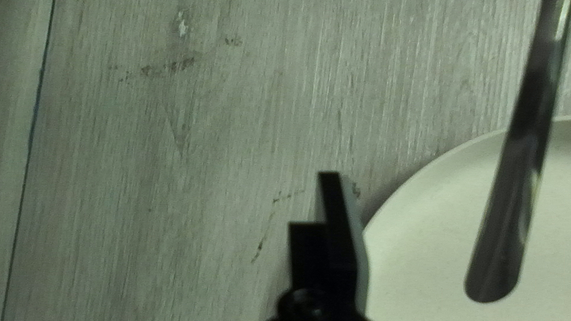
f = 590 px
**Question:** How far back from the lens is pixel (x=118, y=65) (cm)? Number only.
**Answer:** 38.5

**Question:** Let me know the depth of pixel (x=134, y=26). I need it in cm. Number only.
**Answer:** 38.7

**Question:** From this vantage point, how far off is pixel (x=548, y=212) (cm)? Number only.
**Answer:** 31.2

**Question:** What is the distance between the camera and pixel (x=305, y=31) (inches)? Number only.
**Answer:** 14.2

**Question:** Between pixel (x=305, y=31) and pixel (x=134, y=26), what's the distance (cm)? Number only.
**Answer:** 11.2

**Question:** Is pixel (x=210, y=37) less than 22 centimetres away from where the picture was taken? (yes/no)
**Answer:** no

